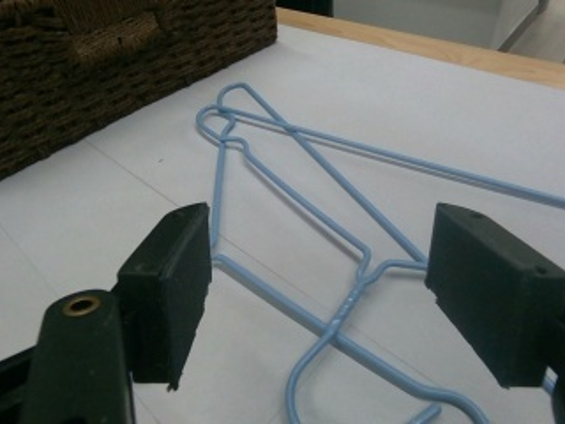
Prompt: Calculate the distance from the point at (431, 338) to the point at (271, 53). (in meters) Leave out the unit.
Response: 0.357

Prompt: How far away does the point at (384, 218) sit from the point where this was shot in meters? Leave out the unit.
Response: 0.240

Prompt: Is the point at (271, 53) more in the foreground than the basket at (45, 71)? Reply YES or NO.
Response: NO

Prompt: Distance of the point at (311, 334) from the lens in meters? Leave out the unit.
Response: 0.193

